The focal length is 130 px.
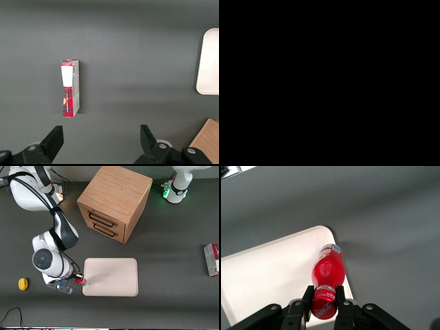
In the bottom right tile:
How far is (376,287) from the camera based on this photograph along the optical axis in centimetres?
36.1

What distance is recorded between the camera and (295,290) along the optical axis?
14.64 inches

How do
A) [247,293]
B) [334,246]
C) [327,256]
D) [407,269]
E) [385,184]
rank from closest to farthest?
[327,256]
[334,246]
[385,184]
[407,269]
[247,293]

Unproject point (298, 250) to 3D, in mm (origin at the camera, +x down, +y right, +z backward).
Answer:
(5, -91, -355)

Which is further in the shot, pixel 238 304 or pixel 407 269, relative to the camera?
pixel 238 304

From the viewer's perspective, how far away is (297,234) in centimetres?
34.9

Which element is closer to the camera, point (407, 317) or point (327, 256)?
point (327, 256)

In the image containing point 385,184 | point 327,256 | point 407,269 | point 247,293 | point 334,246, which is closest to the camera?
point 327,256

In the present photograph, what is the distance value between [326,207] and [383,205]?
145mm

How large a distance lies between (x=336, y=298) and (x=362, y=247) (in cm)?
23.6

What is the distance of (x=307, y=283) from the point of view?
36.7 cm

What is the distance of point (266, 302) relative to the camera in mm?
382

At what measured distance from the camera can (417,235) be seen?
1.105ft

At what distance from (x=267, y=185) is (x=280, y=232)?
12.3 cm

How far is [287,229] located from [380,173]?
0.273 meters

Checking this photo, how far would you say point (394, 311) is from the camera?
368mm

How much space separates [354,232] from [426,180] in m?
0.215

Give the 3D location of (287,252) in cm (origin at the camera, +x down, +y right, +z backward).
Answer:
(1.3, -12.3, -35.7)

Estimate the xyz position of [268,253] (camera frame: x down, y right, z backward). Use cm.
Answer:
(1.4, -17.5, -36.0)

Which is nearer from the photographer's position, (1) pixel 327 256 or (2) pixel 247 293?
(1) pixel 327 256

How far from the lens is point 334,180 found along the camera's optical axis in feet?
1.074

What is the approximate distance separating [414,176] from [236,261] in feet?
1.699

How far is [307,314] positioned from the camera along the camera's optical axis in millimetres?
120
